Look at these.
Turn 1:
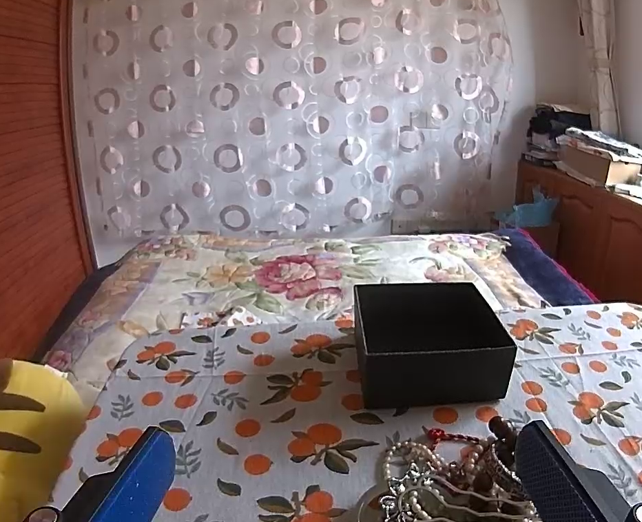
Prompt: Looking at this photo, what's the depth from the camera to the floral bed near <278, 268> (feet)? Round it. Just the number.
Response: 4

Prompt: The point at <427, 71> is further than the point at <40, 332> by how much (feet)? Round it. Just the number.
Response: 4

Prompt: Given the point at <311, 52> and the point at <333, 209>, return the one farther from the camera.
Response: point at <333, 209>

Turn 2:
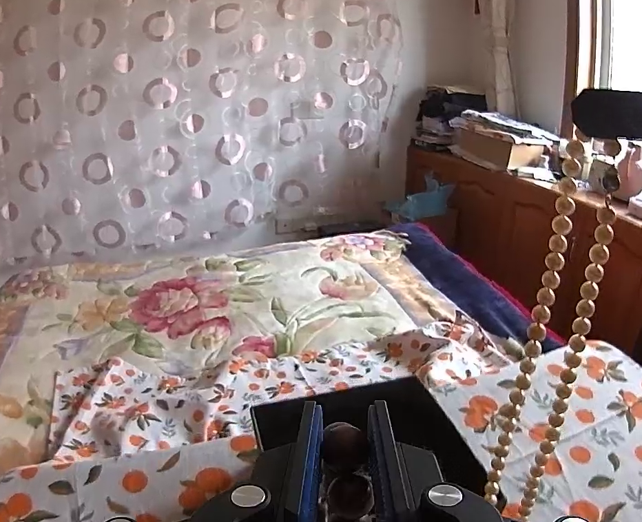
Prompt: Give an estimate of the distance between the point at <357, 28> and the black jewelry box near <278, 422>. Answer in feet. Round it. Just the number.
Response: 7

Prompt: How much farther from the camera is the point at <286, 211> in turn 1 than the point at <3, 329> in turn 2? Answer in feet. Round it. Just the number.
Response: 5

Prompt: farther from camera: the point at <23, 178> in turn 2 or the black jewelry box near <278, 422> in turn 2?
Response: point at <23, 178> in turn 2

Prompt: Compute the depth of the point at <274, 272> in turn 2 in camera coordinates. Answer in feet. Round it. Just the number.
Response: 4

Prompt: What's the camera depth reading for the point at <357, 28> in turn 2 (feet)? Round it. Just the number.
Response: 6

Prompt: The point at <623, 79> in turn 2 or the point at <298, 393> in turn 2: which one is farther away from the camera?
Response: point at <623, 79> in turn 2

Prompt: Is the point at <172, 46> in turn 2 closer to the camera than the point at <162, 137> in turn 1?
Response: yes

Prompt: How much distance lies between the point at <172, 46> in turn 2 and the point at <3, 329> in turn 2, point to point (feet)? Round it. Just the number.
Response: 5

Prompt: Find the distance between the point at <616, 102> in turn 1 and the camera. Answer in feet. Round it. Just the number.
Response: 6

